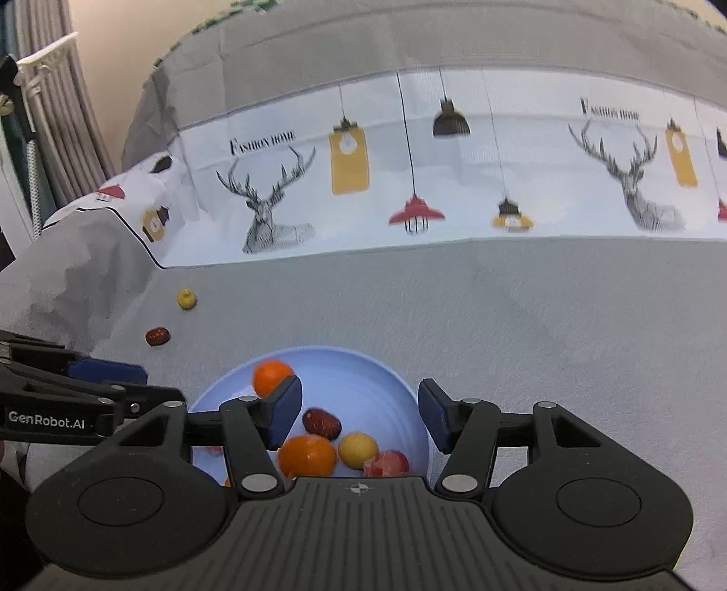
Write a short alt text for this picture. An open black gripper in front of a light blue plate of small colourful fruits on a grey cloth.
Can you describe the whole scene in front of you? A grey cloth covers the surface, with a light blue plate of orange, yellow and dark red fruit-like items on it. Two more small items, one yellowish and one dark red, lie on the cloth off to the left. Behind them is a white band of fabric printed with deer heads and hanging lamps.
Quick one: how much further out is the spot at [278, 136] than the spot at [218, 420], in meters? ~0.442 meters.
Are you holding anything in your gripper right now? No, my fingers are apart and nothing appears to be held between them.
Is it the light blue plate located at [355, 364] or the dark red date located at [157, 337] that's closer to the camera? The light blue plate.
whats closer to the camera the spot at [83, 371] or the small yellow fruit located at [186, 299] The spot at [83, 371].
